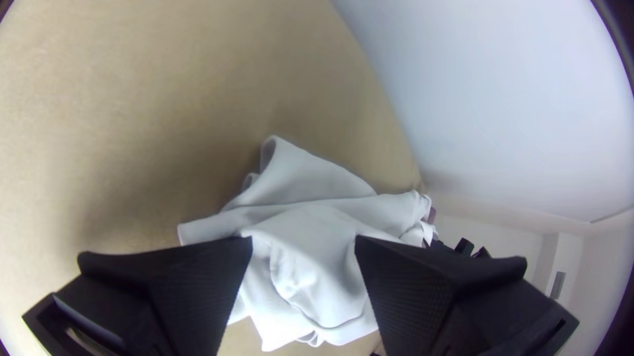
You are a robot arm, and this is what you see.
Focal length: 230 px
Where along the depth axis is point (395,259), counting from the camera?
Roughly 0.070 m.

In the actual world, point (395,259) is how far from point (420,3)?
Roughly 0.328 m.

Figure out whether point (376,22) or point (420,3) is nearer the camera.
Point (420,3).

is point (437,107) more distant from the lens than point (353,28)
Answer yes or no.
Yes.

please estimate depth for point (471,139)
Roughly 0.457 m.

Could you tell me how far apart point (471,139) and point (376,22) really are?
Roughly 0.394 m.

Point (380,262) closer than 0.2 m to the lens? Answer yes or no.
Yes.

